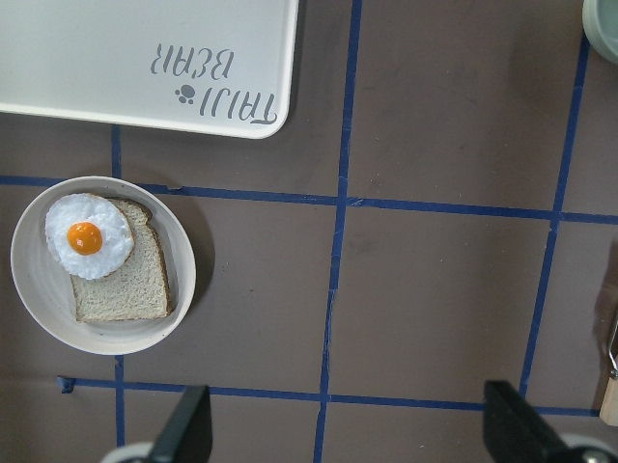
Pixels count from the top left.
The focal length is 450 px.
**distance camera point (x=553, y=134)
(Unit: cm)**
roughly 47.7 centimetres

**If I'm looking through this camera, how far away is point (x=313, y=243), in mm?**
roughly 501 millimetres

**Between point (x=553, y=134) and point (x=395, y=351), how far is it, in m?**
roughly 0.296 metres

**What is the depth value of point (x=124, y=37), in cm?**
roughly 45.6 centimetres

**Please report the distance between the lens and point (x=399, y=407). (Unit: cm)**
roughly 54.4 centimetres

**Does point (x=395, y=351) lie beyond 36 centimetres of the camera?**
yes

